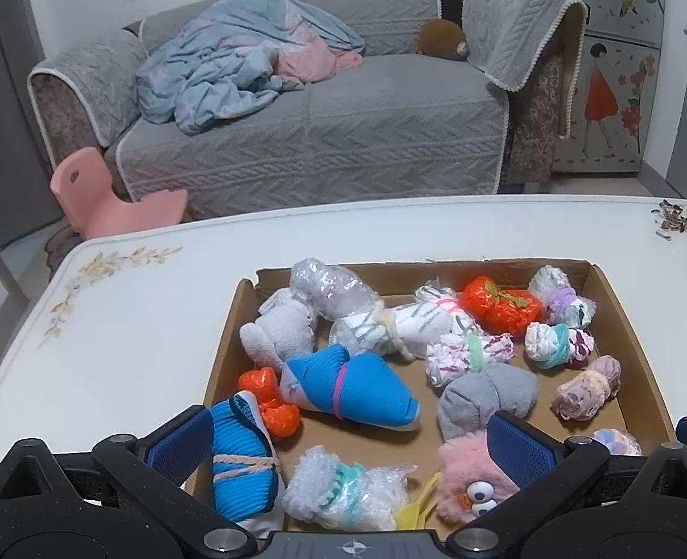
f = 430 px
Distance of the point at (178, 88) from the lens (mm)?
1103 millimetres
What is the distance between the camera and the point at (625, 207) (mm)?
475 millimetres
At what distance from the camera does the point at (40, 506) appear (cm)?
5.4 centimetres
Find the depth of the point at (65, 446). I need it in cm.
29.7 centimetres
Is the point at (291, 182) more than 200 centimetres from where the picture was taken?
No
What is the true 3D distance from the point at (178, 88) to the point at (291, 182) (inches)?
18.1 inches
